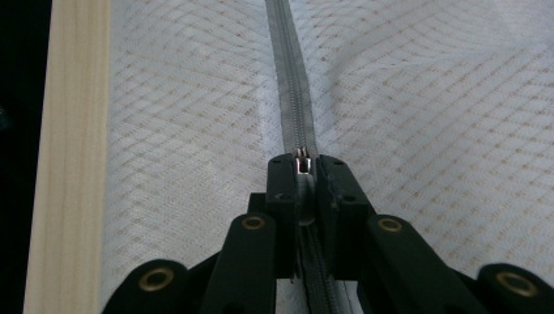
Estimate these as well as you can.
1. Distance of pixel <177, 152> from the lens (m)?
It's roughly 0.124 m from the lens.
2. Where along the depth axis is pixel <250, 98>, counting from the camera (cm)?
About 12.7 cm from the camera.
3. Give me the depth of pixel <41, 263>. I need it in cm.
I'd estimate 11.1 cm.
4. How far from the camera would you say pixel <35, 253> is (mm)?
Somewhere near 112 mm.
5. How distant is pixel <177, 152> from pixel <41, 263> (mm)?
67 mm
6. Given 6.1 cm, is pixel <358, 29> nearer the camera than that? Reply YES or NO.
NO
